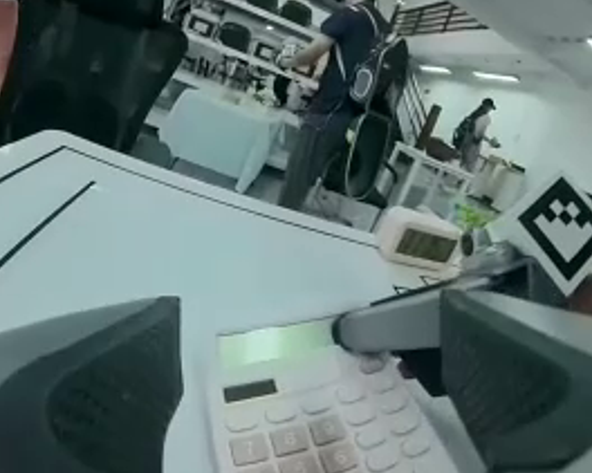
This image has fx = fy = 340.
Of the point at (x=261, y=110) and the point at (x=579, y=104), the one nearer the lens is the point at (x=261, y=110).
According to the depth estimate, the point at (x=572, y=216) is 18 cm from the camera.
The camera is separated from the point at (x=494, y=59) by 449 cm.
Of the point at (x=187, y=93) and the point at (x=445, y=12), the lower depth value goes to the point at (x=187, y=93).
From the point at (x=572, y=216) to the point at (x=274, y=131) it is 222 cm.
